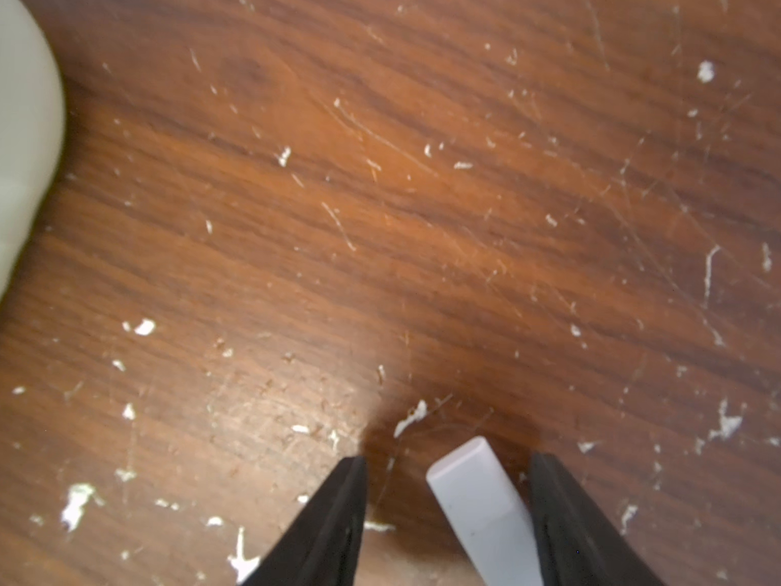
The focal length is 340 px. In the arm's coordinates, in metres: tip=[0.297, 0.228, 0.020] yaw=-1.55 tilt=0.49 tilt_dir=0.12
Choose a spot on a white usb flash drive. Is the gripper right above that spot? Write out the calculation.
White usb flash drive: pixel (485, 510)
Spot straight below the gripper: (446, 480)
Gap right in the picture ≈ 0.011 m
Gap up in the picture ≈ -0.007 m
Picture right, in the arm's axes = (cos(yaw), sin(yaw)) = (cos(-1.55), sin(-1.55)) = (0.021, -1.000)
Picture up, in the arm's axes = (-sin(yaw), cos(yaw)) = (1.000, 0.021)
Move = gap right × picture right + gap up × picture up = 0.011 × (0.021, -1.000) + (-0.007) × (1.000, 0.021) = (-0.007, -0.011) m
Goal = tip + move = (0.297, 0.228) + (-0.007, -0.011) = (0.290, 0.217) m
Distance to move = √((-0.007)² + (-0.011)²) = 0.013 m
Lined up (within 0.02 m)? 0.013 < 0.02, so yes
